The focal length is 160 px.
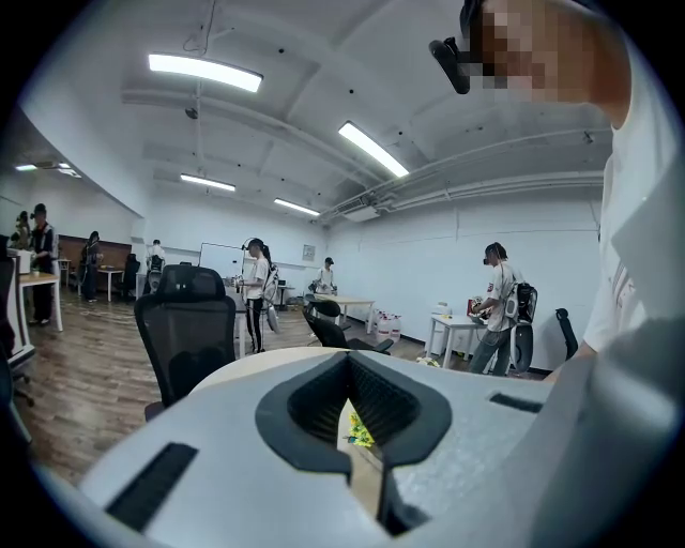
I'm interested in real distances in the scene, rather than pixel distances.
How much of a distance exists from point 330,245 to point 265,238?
91.11 inches

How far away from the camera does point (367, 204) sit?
12.200 ft

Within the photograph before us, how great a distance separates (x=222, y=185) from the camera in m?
2.838

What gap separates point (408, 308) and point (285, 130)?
427.1 cm

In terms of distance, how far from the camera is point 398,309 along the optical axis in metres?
3.548

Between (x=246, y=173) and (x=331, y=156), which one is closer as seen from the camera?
(x=331, y=156)

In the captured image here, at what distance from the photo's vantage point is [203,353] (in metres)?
0.627

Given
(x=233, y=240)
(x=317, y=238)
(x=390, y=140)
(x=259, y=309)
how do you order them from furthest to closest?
(x=317, y=238) > (x=233, y=240) > (x=390, y=140) > (x=259, y=309)

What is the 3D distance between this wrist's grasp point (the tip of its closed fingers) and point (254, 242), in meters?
2.260

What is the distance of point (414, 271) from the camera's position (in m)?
3.368

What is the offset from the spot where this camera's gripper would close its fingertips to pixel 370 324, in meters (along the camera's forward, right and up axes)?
(3.445, 0.581, -1.141)

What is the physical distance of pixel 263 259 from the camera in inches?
78.01

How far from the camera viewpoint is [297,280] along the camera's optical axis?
5555mm

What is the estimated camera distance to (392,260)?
3854 millimetres

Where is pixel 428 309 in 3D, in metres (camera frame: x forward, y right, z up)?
(3.026, 1.694, -0.761)

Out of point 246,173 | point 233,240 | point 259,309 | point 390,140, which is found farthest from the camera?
point 233,240

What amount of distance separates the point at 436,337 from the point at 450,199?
248.7cm

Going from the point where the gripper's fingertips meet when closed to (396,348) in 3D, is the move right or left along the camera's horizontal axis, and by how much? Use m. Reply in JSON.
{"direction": "right", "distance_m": 0.963}

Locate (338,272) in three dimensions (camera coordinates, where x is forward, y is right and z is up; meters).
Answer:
(5.399, -0.205, -0.001)

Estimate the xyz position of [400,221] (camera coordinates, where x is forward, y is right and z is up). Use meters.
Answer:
(3.794, 1.383, 1.273)

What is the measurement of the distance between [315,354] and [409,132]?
3.463 metres

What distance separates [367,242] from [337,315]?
3.696m

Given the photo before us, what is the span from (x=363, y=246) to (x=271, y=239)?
2951 mm

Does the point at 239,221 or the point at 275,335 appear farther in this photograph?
the point at 239,221

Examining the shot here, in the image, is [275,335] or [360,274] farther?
[360,274]

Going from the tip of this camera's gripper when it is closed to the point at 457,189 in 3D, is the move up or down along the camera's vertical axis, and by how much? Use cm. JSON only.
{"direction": "up", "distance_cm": 144.8}

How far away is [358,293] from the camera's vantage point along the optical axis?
459.0 cm
